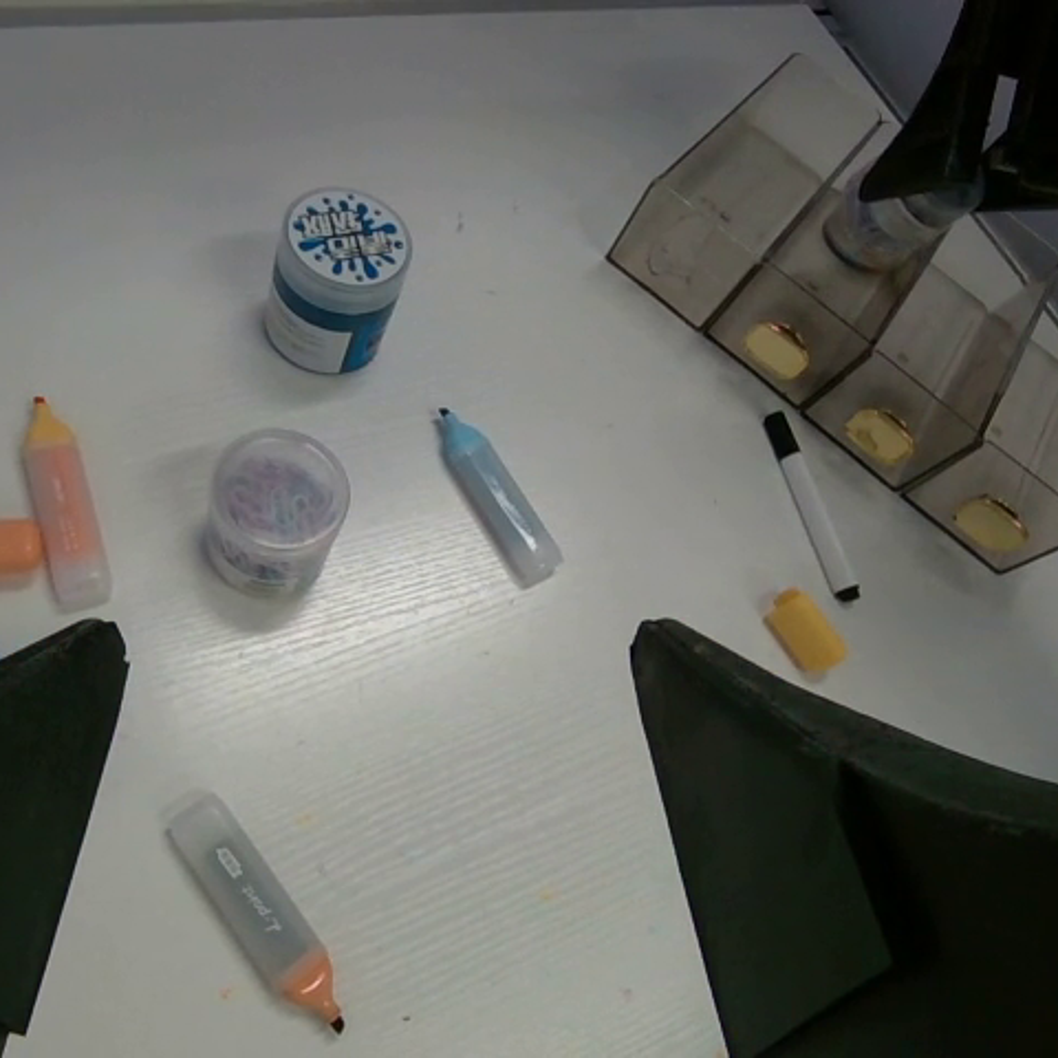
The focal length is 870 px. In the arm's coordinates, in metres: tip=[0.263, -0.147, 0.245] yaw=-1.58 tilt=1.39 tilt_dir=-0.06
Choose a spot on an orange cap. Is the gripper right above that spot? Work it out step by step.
Orange cap: at (3, 545)
Going straight down, the gripper lands at: (254, 845)
Error right in the picture ~ -0.114 m
Error up in the picture ~ 0.112 m
Picture right, in the arm's axes = (cos(yaw), sin(yaw)) = (cos(-1.58), sin(-1.58)) = (-0.009, -1.000)
Picture up, in the arm's axes = (-sin(yaw), cos(yaw)) = (1.000, -0.009)
Move = error right * picture right + error up * picture up = -0.114 * (-0.009, -1.000) + 0.112 * (1.000, -0.009) = (0.113, 0.113) m
Goal = tip + move = (0.263, -0.147) + (0.113, 0.113) = (0.376, -0.034) m
Distance to move = sqrt(0.113**2 + 0.113**2) = 0.160 m
Lined up (within 0.02 m)? 0.160 >= 0.02, so no
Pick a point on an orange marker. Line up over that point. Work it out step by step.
Orange marker: at (54, 461)
Going straight down, the gripper lands at: (254, 845)
Error right in the picture ~ -0.101 m
Error up in the picture ~ 0.157 m
Picture right, in the arm's axes = (cos(yaw), sin(yaw)) = (cos(-1.58), sin(-1.58)) = (-0.009, -1.000)
Picture up, in the arm's axes = (-sin(yaw), cos(yaw)) = (1.000, -0.009)
Move = error right * picture right + error up * picture up = -0.101 * (-0.009, -1.000) + 0.157 * (1.000, -0.009) = (0.158, 0.100) m
Goal = tip + move = (0.263, -0.147) + (0.158, 0.100) = (0.421, -0.047) m
Distance to move = sqrt(0.158**2 + 0.100**2) = 0.187 m
Lined up before the move (within 0.02 m)? 0.187 >= 0.02, so no
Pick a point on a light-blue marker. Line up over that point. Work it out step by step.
Light-blue marker: at (503, 508)
Going straight down, the gripper lands at: (254, 845)
Error right in the picture ~ 0.111 m
Error up in the picture ~ 0.167 m
Picture right, in the arm's axes = (cos(yaw), sin(yaw)) = (cos(-1.58), sin(-1.58)) = (-0.009, -1.000)
Picture up, in the arm's axes = (-sin(yaw), cos(yaw)) = (1.000, -0.009)
Move = error right * picture right + error up * picture up = 0.111 * (-0.009, -1.000) + 0.167 * (1.000, -0.009) = (0.166, -0.113) m
Goal = tip + move = (0.263, -0.147) + (0.166, -0.113) = (0.429, -0.260) m
Distance to move = sqrt(0.166**2 + (-0.113)**2) = 0.201 m
Lined up before the move (within 0.02 m)? 0.201 >= 0.02, so no
